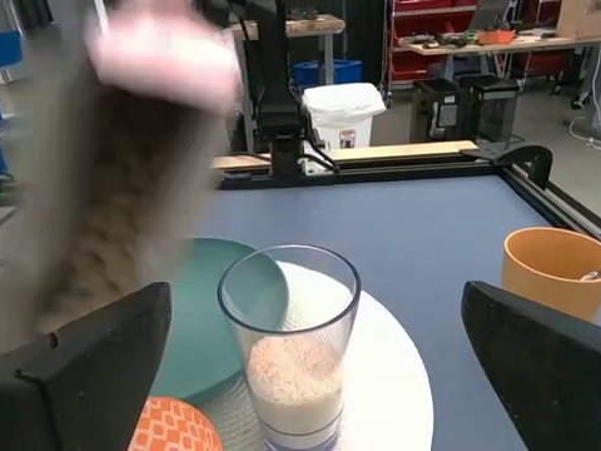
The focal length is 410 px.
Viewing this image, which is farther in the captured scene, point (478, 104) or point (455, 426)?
point (478, 104)

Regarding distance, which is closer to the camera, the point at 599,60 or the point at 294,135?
the point at 294,135

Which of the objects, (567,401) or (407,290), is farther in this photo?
(407,290)

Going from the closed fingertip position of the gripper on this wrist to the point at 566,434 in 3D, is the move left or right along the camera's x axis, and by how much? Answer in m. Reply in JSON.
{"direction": "right", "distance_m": 0.044}

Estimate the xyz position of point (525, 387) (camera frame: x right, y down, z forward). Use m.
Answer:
(0.046, 0.034, 0.086)

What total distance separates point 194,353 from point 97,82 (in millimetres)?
300

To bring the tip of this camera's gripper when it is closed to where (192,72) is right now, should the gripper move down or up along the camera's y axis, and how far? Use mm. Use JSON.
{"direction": "up", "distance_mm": 69}

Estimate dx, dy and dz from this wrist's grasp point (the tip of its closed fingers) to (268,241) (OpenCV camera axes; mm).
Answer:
(-49, 3, 451)

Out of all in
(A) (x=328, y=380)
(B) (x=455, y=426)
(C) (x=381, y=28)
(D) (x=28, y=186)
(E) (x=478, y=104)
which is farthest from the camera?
(C) (x=381, y=28)

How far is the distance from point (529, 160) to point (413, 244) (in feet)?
1.061

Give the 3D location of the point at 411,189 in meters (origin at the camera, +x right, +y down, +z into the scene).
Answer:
(0.182, -0.059, 0.679)

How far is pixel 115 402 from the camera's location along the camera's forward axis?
7.6cm

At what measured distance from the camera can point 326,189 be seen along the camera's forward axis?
0.697 meters

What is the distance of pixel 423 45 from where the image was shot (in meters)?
2.927

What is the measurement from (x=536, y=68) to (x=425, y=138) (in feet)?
6.752

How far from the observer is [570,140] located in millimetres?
3174

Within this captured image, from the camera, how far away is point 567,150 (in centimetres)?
301.1

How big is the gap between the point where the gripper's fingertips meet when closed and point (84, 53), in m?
0.102

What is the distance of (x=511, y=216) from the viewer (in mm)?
587

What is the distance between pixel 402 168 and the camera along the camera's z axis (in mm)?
725

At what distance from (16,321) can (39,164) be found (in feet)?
0.214

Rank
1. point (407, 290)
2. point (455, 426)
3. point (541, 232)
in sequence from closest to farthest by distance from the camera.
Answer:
point (455, 426) < point (541, 232) < point (407, 290)

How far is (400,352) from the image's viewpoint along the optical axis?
374 mm

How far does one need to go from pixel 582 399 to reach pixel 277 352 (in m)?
0.167

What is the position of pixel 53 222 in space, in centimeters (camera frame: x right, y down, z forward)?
(-8.8, -0.1, 13.8)

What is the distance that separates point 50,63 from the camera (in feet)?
0.391

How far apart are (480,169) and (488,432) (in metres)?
0.504
